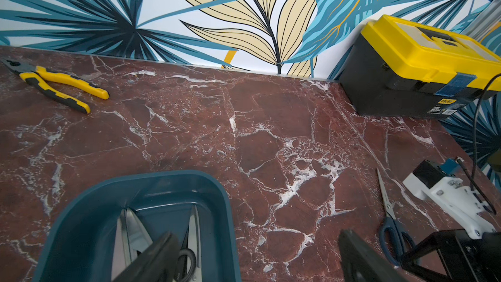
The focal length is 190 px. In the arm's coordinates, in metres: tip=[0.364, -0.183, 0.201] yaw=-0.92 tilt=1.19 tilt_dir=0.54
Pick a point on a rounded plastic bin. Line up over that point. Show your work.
Rounded plastic bin: at (169, 176)
Spot straight below the gripper: (216, 274)
Gap right in the picture ≈ -0.075 m
Gap up in the picture ≈ 0.085 m
Picture right, in the arm's axes = (cos(yaw), sin(yaw)) = (cos(-0.92), sin(-0.92)) = (0.606, -0.796)
Picture up, in the arm's axes = (-sin(yaw), cos(yaw)) = (0.796, 0.606)
Move = gap right × picture right + gap up × picture up = -0.075 × (0.606, -0.796) + 0.085 × (0.796, 0.606) = (0.022, 0.111) m
Goal = tip + move = (0.364, -0.183) + (0.022, 0.111) = (0.386, -0.072) m
Distance to move = √(0.022² + 0.111²) = 0.113 m
Lined up before the move (within 0.02 m)? 0.113 ≥ 0.02, so no
